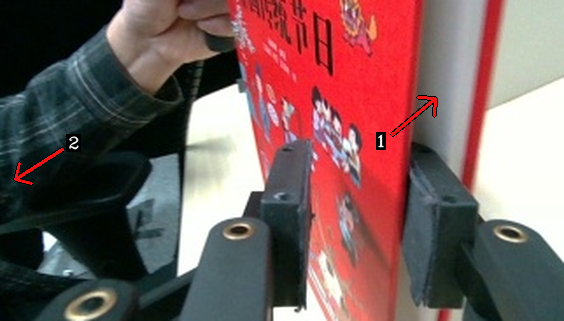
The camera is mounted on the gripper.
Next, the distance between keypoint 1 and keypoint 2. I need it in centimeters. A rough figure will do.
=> 41 centimetres
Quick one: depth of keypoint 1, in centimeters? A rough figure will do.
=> 8 centimetres
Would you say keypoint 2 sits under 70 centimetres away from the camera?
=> yes
